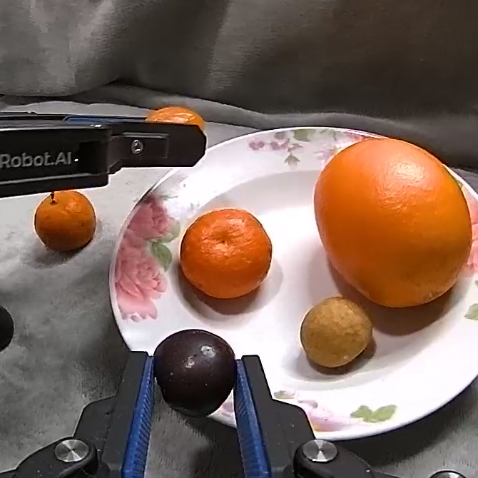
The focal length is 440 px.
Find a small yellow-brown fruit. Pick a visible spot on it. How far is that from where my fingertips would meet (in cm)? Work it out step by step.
Where the fingertips would meet: pixel (192, 376), depth ≈ 12.9 cm
Small yellow-brown fruit: pixel (337, 328), depth ≈ 15.4 cm
Ahead = object depth - fingertip depth = 15.4 - 12.9 = 2.5 cm
Right of the fingertips ≈ 5.4 cm
Down from the fingertips ≈ -1.0 cm
Total distance = sqrt(ahead^2 + right^2 + down^2) = sqrt(2.5^2 + 5.4^2 + (-1.0)^2) = 6.0 cm
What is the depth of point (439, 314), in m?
0.16
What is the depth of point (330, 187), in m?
0.17
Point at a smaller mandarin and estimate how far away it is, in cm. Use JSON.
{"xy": [64, 219], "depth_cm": 23.9}
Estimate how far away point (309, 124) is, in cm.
29.0
